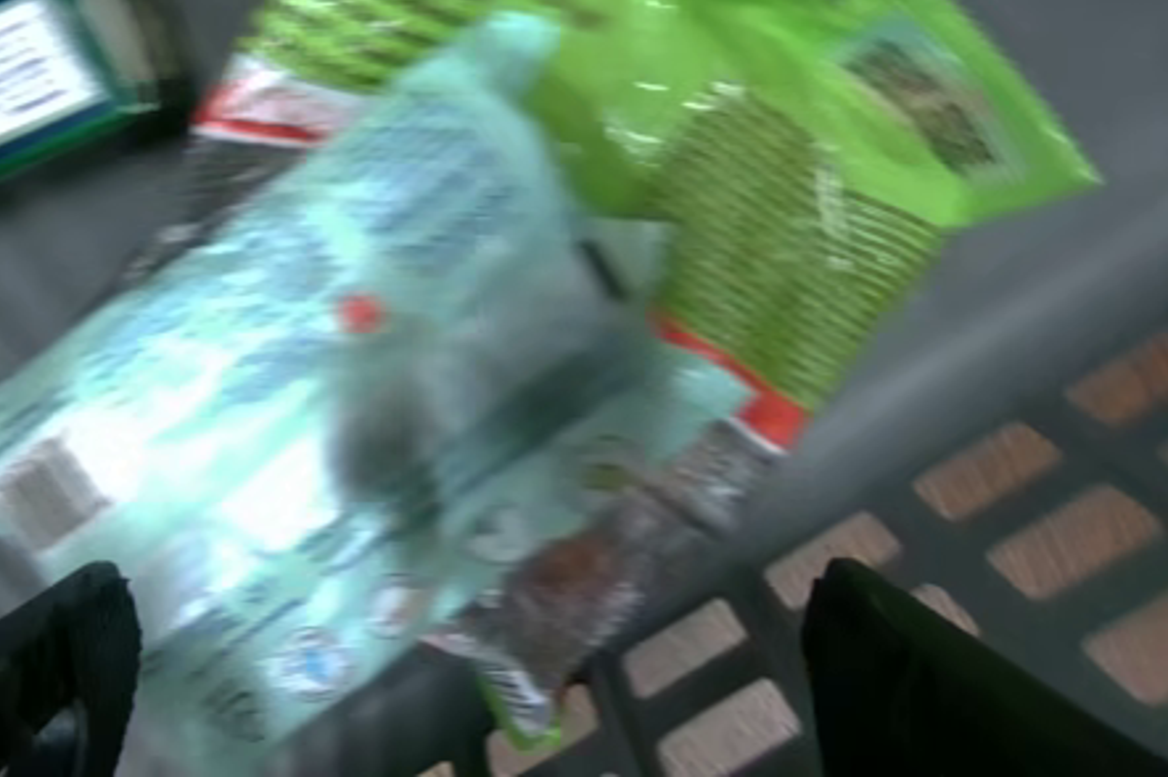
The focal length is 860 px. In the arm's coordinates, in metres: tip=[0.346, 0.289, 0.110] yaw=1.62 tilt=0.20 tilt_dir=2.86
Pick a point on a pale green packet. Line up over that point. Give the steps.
Pale green packet: pixel (373, 395)
Going straight down, the gripper lands at: (454, 463)
Error right in the picture ≈ -0.011 m
Error up in the picture ≈ 0.011 m
Picture right, in the arm's axes = (cos(yaw), sin(yaw)) = (cos(1.62), sin(1.62)) = (-0.049, 0.999)
Picture up, in the arm's axes = (-sin(yaw), cos(yaw)) = (-0.999, -0.049)
Move = error right * picture right + error up * picture up = -0.011 * (-0.049, 0.999) + 0.011 * (-0.999, -0.049) = (-0.010, -0.012) m
Goal = tip + move = (0.346, 0.289) + (-0.010, -0.012) = (0.336, 0.277) m
Length of the move = sqrt((-0.010)^2 + (-0.012)^2) = 0.016 m
Lined up to begin with (within 0.02 m)? 0.016 < 0.02, so yes
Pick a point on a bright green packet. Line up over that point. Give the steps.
Bright green packet: pixel (778, 101)
Going straight down, the gripper lands at: (454, 463)
Error right in the picture ≈ 0.053 m
Error up in the picture ≈ 0.052 m
Picture right, in the arm's axes = (cos(yaw), sin(yaw)) = (cos(1.62), sin(1.62)) = (-0.049, 0.999)
Picture up, in the arm's axes = (-sin(yaw), cos(yaw)) = (-0.999, -0.049)
Move = error right * picture right + error up * picture up = 0.053 * (-0.049, 0.999) + 0.052 * (-0.999, -0.049) = (-0.055, 0.050) m
Goal = tip + move = (0.346, 0.289) + (-0.055, 0.050) = (0.291, 0.339) m
Length of the move = sqrt((-0.055)^2 + 0.050^2) = 0.074 m
Lined up to begin with (within 0.02 m)? 0.074 >= 0.02, so no
